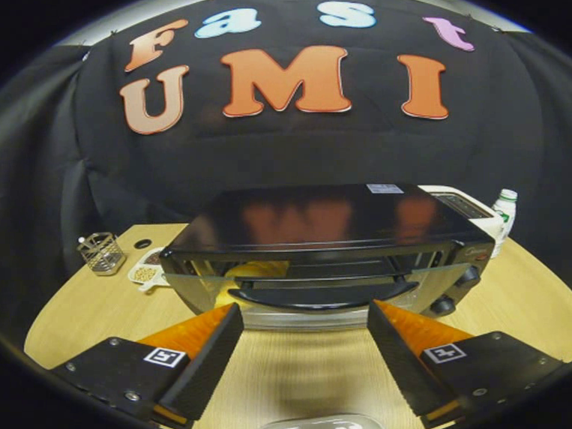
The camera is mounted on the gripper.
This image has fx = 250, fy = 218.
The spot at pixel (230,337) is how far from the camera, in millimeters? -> 122 millimeters
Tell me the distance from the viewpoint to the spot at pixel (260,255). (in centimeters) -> 24.5 centimeters
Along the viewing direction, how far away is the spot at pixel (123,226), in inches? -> 38.5 inches
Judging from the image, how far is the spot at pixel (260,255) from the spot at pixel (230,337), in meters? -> 0.128 meters
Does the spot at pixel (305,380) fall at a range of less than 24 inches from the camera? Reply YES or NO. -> YES
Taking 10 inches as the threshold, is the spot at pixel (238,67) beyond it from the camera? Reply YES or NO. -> YES
